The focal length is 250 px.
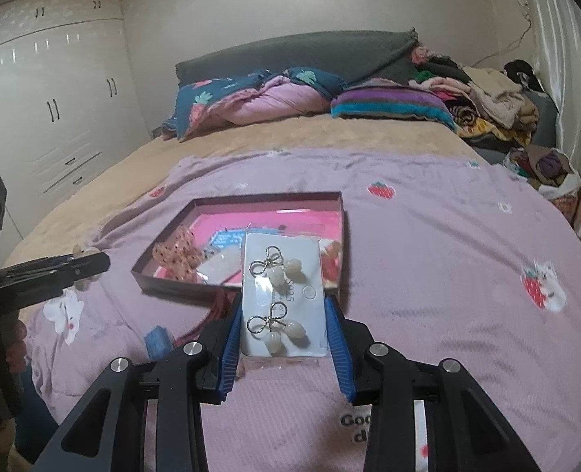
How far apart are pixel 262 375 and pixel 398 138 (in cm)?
85.9

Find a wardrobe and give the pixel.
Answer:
[43, 94]

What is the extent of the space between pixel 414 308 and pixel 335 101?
117.2 cm

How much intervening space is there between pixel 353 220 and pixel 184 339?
1.033 feet

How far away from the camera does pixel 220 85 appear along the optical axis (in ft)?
4.059

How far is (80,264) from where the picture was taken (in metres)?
0.159

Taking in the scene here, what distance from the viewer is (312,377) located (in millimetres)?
216

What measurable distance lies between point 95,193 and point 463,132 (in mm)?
2021

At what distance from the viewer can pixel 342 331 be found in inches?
3.46

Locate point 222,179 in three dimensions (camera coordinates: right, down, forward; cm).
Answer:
(-17.5, -14.7, 61.9)

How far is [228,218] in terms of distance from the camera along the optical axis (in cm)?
47.9

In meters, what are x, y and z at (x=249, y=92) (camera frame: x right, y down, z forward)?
(-0.219, -0.788, 1.204)

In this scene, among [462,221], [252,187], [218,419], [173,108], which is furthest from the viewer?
[173,108]

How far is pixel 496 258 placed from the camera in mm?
280

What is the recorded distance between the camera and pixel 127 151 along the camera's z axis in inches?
88.55

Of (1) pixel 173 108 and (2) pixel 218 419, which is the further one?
(1) pixel 173 108

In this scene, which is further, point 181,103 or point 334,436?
point 181,103

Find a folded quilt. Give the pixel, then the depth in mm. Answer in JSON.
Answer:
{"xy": [267, 98], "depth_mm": 1229}

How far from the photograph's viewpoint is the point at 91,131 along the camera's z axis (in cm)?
172.2
